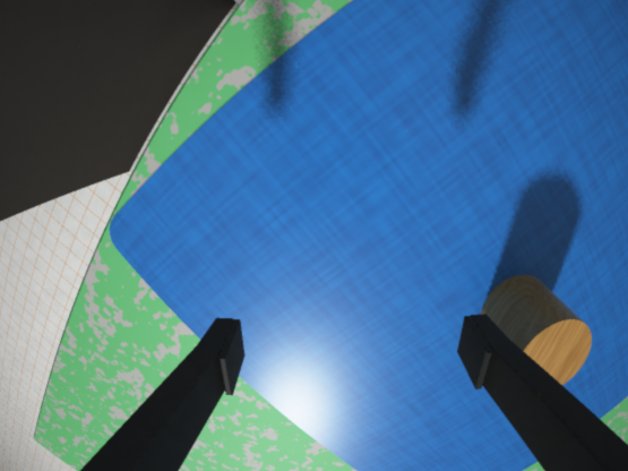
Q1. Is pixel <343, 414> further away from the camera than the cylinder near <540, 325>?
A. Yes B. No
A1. A.

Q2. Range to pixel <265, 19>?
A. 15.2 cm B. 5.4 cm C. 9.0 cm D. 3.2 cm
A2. A.

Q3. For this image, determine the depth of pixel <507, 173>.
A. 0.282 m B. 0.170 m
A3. B.

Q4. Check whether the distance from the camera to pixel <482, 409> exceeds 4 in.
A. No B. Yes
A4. B.

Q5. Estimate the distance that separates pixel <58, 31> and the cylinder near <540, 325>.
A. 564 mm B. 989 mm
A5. A.

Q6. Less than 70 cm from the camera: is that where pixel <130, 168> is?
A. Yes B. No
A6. B.

